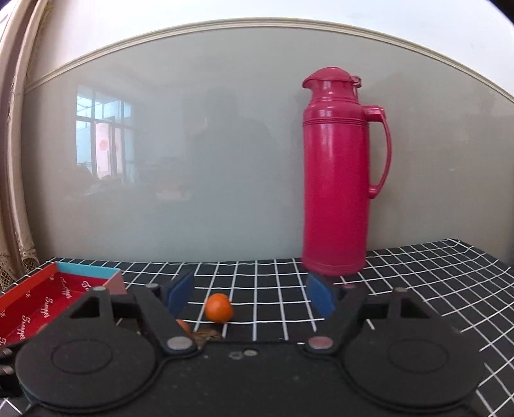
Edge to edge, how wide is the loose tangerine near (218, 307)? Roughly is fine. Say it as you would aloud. Four centimetres.
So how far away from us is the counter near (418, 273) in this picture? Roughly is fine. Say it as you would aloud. Thirty-nine centimetres.
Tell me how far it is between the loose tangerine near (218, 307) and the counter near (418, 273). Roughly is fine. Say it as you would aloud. Thirty-nine centimetres.
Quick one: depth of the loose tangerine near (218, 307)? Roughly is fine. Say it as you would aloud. Thirty centimetres.
